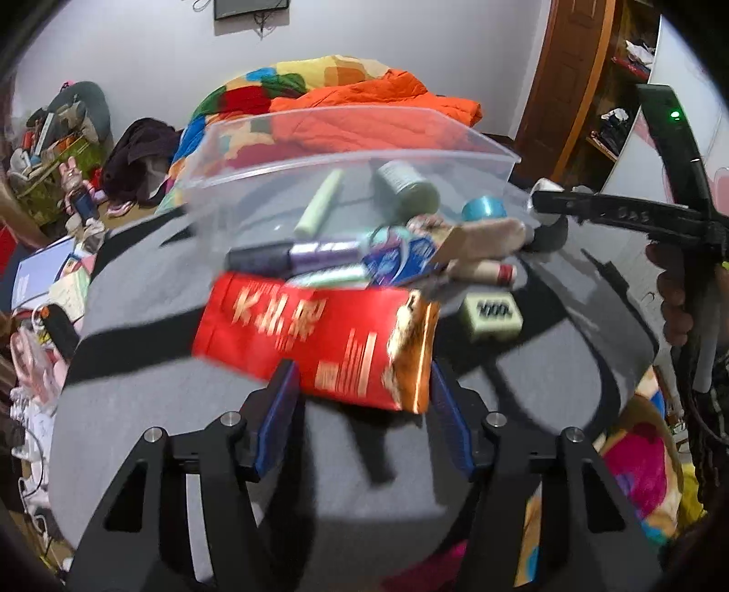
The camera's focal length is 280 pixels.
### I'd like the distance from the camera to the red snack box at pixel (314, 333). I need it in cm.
about 13.0 cm

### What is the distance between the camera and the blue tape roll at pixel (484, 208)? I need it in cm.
about 20.4 cm

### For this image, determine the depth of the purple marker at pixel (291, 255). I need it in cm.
about 16.5 cm

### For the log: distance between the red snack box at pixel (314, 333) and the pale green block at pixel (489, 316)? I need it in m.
about 0.098 m

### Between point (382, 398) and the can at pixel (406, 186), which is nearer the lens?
point (382, 398)

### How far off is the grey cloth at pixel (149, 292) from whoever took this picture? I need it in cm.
about 16.5 cm

